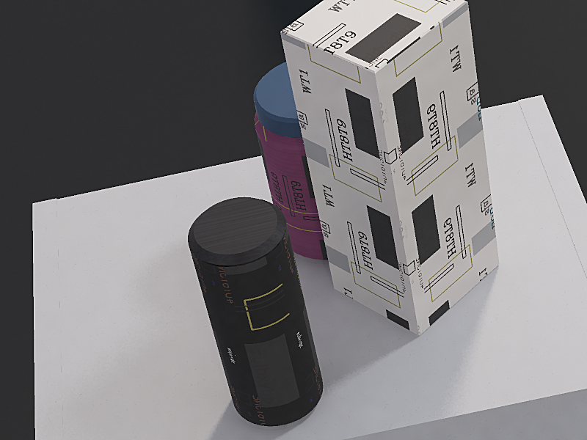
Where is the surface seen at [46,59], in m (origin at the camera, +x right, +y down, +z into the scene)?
(-0.561, -0.364, 3.817)

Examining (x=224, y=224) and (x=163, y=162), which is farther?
(x=163, y=162)

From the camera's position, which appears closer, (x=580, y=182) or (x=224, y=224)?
(x=224, y=224)

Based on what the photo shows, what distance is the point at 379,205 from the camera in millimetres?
936

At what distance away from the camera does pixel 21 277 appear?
326.7 cm

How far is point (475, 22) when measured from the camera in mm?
3647

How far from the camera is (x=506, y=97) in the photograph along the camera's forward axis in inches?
135.20

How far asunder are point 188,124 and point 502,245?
254.3cm

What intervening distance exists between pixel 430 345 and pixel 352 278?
0.209ft

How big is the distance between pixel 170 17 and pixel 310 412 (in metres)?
2.97

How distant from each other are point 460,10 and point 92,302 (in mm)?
317

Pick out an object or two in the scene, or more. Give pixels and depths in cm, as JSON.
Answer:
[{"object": "can", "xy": [257, 309], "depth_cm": 89.1}]

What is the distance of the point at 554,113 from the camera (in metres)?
3.37

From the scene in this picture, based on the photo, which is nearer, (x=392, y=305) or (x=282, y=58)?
(x=392, y=305)

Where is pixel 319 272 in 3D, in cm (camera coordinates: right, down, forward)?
(1.6, 3.3, 104.6)

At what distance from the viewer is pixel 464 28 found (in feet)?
2.97

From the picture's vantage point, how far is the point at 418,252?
95.5 centimetres

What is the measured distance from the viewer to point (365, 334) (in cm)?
99.9
